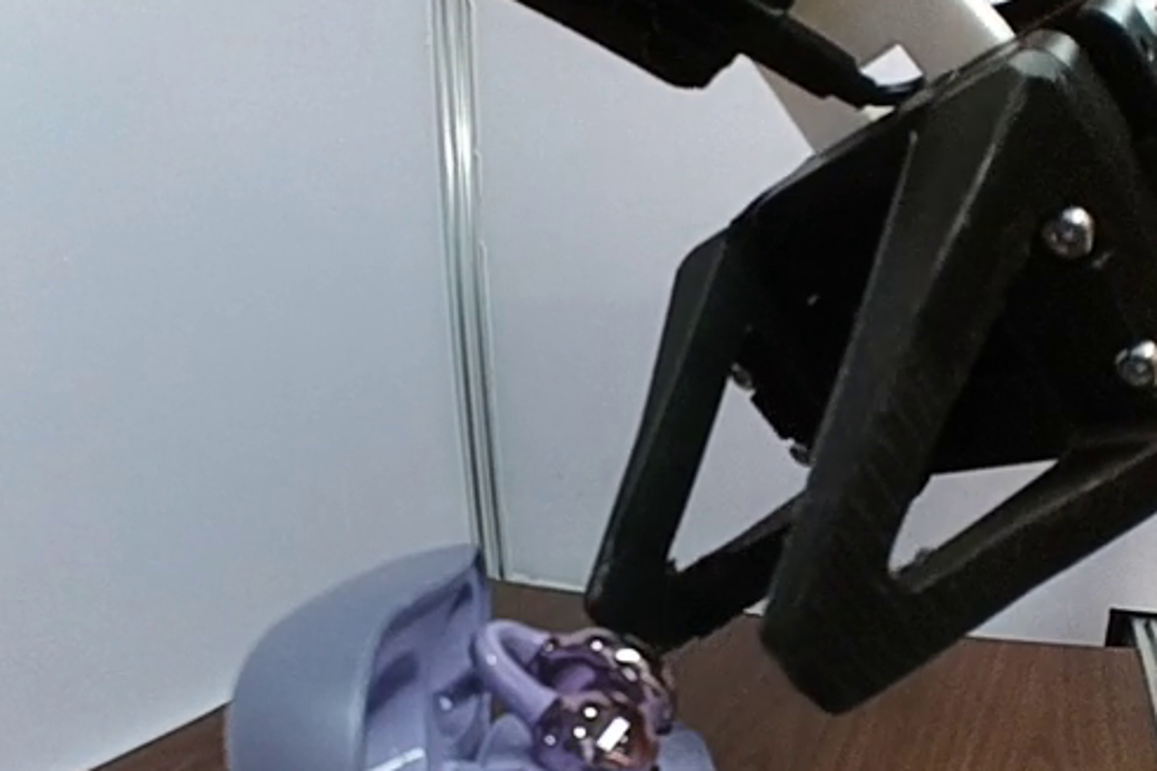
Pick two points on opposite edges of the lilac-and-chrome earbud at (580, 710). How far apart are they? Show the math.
Actual size ≈ 2.1 cm
Edge pixels: (484, 683), (654, 731)
Size in the image = √((654 − 484)² + (731 − 683)²) = 177 px
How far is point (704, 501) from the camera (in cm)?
82.0
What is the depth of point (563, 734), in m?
0.09
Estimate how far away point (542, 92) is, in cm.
82.7
